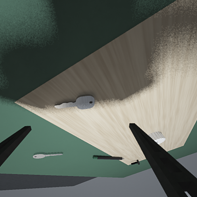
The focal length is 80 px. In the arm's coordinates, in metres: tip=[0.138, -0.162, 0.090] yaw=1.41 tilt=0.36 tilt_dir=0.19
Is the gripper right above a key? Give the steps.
Key: pixel (79, 102)
Going straight down, the gripper lands at: (80, 102)
Offset right in the picture: about -0.001 m
Offset up in the picture: about 0.000 m
Picture right, in the arm's axes = (cos(yaw), sin(yaw)) = (cos(1.41), sin(1.41)) = (0.160, 0.987)
Picture up, in the arm's axes = (-sin(yaw), cos(yaw)) = (-0.987, 0.160)
Move = offset right * picture right + offset up * picture up = -0.001 * (0.160, 0.987) + 0.000 * (-0.987, 0.160) = (0.000, -0.001) m
New position = tip + move = (0.138, -0.162) + (0.000, -0.001) = (0.138, -0.163) m
Distance to move = sqrt(0.000^2 + (-0.001)^2) = 0.001 m
Lined up (within 0.02 m)? 0.001 < 0.02, so yes
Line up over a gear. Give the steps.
Gear: pixel (157, 137)
Going straight down, the gripper lands at: (80, 102)
Offset right in the picture: about 0.163 m
Offset up in the picture: about -0.130 m
Picture right, in the arm's axes = (cos(yaw), sin(yaw)) = (cos(1.41), sin(1.41)) = (0.160, 0.987)
Picture up, in the arm's axes = (-sin(yaw), cos(yaw)) = (-0.987, 0.160)
Move = offset right * picture right + offset up * picture up = 0.163 * (0.160, 0.987) + (-0.130) * (-0.987, 0.160) = (0.154, 0.140) m
New position = tip + move = (0.138, -0.162) + (0.154, 0.140) = (0.292, -0.022) m
Distance to move = sqrt(0.154^2 + 0.140^2) = 0.208 m
Lined up already (within 0.02 m)? 0.208 >= 0.02, so no
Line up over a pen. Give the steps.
Pen: pixel (107, 158)
Going straight down, the gripper lands at: (80, 102)
Offset right in the picture: about 0.054 m
Offset up in the picture: about -0.229 m
Picture right, in the arm's axes = (cos(yaw), sin(yaw)) = (cos(1.41), sin(1.41)) = (0.160, 0.987)
Picture up, in the arm's axes = (-sin(yaw), cos(yaw)) = (-0.987, 0.160)
Move = offset right * picture right + offset up * picture up = 0.054 * (0.160, 0.987) + (-0.229) * (-0.987, 0.160) = (0.235, 0.017) m
New position = tip + move = (0.138, -0.162) + (0.235, 0.017) = (0.373, -0.145) m
Distance to move = sqrt(0.235^2 + 0.017^2) = 0.236 m
Lined up already (within 0.02 m)? 0.236 >= 0.02, so no
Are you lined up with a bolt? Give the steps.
Bolt: pixel (136, 162)
Going straight down, the gripper lands at: (80, 102)
Offset right in the picture: about 0.186 m
Offset up in the picture: about -0.360 m
Picture right, in the arm's axes = (cos(yaw), sin(yaw)) = (cos(1.41), sin(1.41)) = (0.160, 0.987)
Picture up, in the arm's axes = (-sin(yaw), cos(yaw)) = (-0.987, 0.160)
Move = offset right * picture right + offset up * picture up = 0.186 * (0.160, 0.987) + (-0.360) * (-0.987, 0.160) = (0.385, 0.126) m
New position = tip + move = (0.138, -0.162) + (0.385, 0.126) = (0.523, -0.036) m
Distance to move = sqrt(0.385^2 + 0.126^2) = 0.405 m
Lined up (within 0.02 m)? 0.405 >= 0.02, so no
